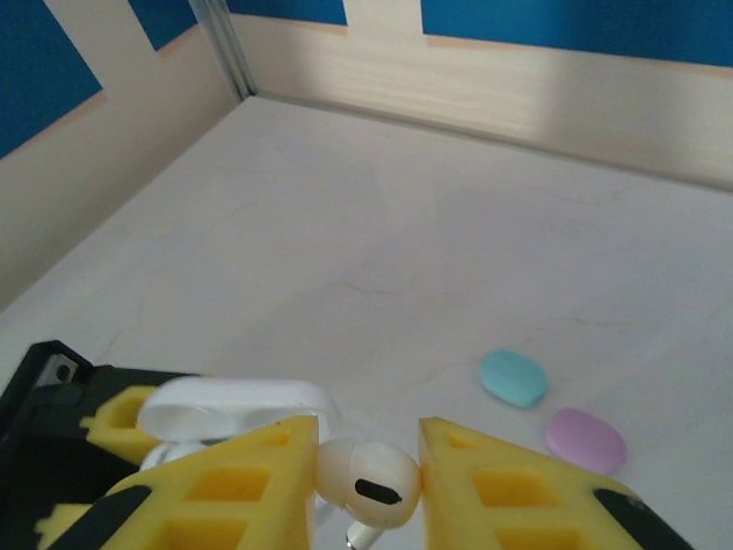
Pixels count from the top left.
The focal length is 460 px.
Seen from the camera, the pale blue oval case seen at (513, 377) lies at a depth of 401 mm.
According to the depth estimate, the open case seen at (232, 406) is 131 mm from the camera.
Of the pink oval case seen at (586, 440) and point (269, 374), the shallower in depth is the pink oval case seen at (586, 440).
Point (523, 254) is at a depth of 512 mm.
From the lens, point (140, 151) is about 759 mm away.
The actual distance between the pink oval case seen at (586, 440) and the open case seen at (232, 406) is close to 325 mm.
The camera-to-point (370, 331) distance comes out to 486 mm.
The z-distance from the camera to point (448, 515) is 63 mm.
